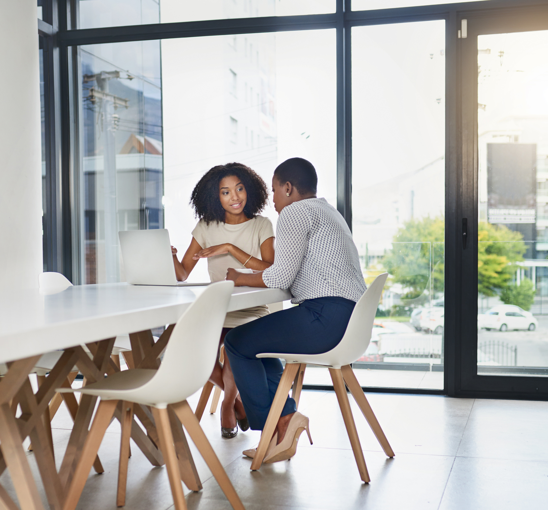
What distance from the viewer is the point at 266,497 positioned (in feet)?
6.90

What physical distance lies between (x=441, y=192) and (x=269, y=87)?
4.31 ft

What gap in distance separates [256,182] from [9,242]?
161cm

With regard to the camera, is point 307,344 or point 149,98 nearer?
point 307,344

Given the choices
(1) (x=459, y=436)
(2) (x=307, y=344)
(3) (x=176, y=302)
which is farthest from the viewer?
(1) (x=459, y=436)

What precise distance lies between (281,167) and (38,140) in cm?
212

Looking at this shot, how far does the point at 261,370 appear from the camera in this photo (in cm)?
240

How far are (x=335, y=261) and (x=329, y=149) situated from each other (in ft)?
5.40

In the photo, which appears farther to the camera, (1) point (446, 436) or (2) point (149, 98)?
(2) point (149, 98)

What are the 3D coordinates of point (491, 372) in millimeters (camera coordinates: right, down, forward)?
(1351, 731, 3656)

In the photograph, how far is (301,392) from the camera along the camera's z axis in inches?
151

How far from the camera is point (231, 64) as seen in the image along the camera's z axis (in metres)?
3.97

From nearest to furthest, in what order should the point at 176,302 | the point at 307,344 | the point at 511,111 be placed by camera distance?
the point at 176,302
the point at 307,344
the point at 511,111

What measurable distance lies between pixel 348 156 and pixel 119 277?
5.93ft

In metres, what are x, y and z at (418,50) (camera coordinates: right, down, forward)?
(0.92, -1.30, 3.73)

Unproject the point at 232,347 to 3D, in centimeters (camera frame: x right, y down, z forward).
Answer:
(-17, 38, 240)

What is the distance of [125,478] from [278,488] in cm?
56

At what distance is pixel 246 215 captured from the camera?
325 cm

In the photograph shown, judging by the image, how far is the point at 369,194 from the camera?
12.5 ft

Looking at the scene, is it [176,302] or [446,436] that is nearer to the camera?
[176,302]

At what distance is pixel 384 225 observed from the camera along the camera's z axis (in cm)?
378

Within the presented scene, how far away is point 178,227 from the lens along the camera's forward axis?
405 centimetres

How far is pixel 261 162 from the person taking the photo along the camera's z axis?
392cm
